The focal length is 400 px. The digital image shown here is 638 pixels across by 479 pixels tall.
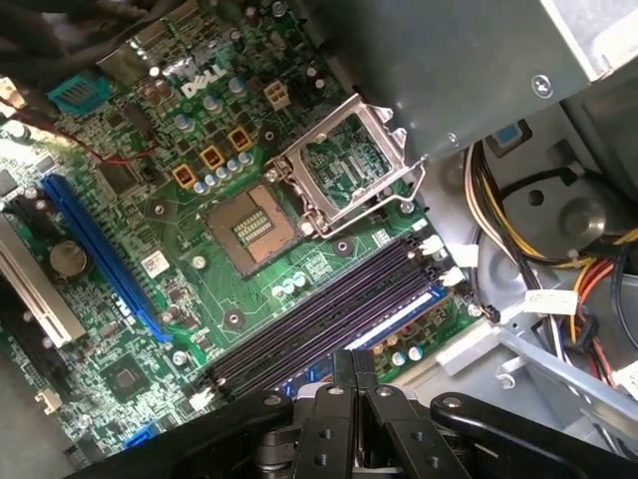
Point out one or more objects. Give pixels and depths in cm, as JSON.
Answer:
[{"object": "processor socket", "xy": [254, 224], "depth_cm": 22.3}, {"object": "ram", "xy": [403, 312], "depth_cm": 20.5}]

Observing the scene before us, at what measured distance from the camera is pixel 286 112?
8.71 inches

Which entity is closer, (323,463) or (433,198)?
(323,463)

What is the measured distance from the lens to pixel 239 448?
93 mm

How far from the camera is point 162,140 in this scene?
0.722 ft

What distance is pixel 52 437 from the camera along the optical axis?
8.63 inches

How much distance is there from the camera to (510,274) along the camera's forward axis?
0.241 meters

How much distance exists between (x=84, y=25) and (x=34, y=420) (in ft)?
0.673

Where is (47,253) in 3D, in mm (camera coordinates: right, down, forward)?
(-154, 6, 220)

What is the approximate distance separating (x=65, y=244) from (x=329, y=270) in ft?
0.484

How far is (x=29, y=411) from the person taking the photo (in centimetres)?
21.6

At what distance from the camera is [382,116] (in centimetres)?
19.8

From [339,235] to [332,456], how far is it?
153 millimetres

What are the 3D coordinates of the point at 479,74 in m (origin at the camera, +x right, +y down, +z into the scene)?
(0.048, -0.050, 0.117)

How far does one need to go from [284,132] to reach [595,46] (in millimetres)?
161

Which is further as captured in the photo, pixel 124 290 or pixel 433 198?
pixel 433 198

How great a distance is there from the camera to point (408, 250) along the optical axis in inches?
8.63

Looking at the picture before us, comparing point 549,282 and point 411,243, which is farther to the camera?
point 549,282
